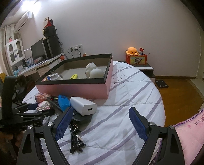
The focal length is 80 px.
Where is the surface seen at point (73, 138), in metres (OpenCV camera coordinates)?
(-0.045, 0.088, 0.108)

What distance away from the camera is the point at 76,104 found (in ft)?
0.488

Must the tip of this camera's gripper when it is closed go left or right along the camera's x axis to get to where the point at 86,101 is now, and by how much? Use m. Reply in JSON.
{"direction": "left", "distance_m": 0.031}

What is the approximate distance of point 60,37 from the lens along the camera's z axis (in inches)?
43.53

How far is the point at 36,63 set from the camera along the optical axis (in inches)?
46.68

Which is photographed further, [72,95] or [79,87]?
[72,95]

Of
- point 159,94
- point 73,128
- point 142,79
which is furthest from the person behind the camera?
point 142,79

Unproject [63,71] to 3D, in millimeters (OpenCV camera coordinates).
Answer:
(-212, -93, 411)

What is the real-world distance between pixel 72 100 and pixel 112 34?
1.279 m

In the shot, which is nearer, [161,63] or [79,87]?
[79,87]

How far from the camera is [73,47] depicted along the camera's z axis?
4.029ft

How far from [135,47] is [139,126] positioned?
139.9cm

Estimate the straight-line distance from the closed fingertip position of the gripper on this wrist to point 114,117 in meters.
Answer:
0.039

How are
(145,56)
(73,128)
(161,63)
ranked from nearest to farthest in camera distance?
(73,128) < (145,56) < (161,63)

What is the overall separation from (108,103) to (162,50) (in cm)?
163.0

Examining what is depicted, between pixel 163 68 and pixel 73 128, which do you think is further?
pixel 163 68

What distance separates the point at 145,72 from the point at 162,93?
512mm

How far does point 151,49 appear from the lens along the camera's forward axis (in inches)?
42.52

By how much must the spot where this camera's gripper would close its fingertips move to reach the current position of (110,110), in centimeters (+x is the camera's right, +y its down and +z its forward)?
(2.0, 1.3, 3.2)

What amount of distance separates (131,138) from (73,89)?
6.73 inches

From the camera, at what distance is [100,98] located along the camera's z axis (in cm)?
19.4

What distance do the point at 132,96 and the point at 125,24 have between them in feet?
4.273

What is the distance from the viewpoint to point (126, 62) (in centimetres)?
122.9

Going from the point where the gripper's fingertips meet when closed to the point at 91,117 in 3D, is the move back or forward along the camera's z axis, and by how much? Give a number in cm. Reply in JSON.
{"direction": "forward", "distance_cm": 2.3}

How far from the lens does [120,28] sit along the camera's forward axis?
0.969 meters

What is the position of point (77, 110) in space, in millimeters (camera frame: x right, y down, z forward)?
(-45, 46, 145)

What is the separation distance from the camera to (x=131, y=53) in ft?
3.372
